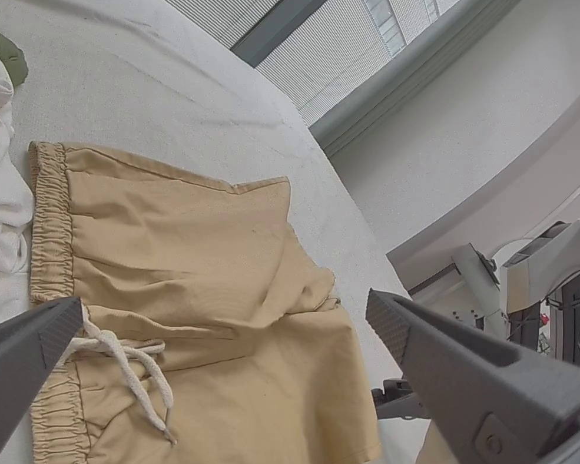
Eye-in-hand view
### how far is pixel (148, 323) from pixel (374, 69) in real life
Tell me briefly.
The segment joining pixel (374, 69) and pixel (148, 323) has a length of 2.01 meters.

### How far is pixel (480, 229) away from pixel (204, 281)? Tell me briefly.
From pixel (480, 229) to pixel (204, 281) it is 2.69 meters.

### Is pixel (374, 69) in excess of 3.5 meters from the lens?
No.

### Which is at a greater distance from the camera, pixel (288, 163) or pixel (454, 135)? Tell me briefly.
Between pixel (288, 163) and pixel (454, 135), the more distant from the lens is pixel (454, 135).

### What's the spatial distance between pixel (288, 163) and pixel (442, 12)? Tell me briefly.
Pixel (288, 163) and pixel (442, 12) are 1.75 meters apart.

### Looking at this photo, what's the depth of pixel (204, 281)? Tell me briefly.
From the lens, pixel (204, 281) is about 0.25 meters away.

